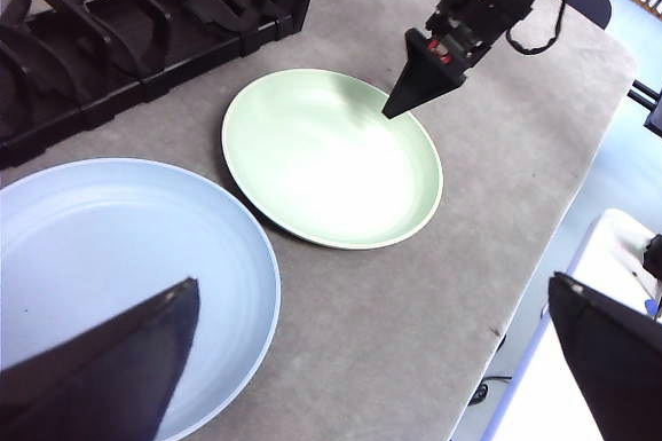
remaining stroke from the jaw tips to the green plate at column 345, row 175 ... 332mm.
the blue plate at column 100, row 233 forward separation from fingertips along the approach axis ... 217mm.
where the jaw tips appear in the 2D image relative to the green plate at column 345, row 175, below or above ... Below.
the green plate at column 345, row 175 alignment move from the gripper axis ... Left by 27mm, down by 84mm.
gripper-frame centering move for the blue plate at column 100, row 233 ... Left by 192mm, down by 86mm.
